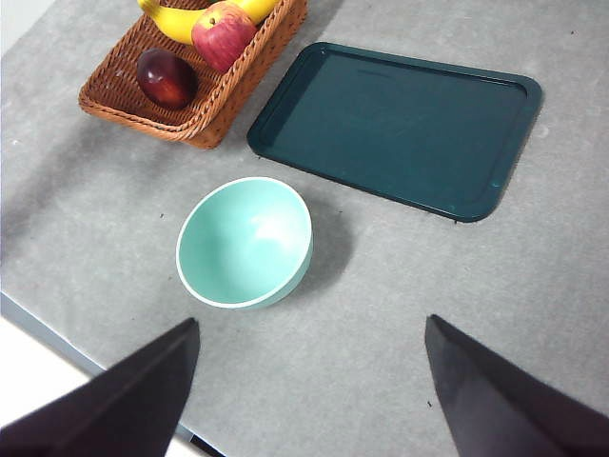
<question>If the gripper slid straight sideways into the plum, which side of the plum, as the camera sees it, would not take the hit, left or right?</question>
<answer>Left.</answer>
<question>Which side edge of the image, left or right, would the plum reach first if pushed sideways along the shortest route out?</question>
<answer>Left.</answer>
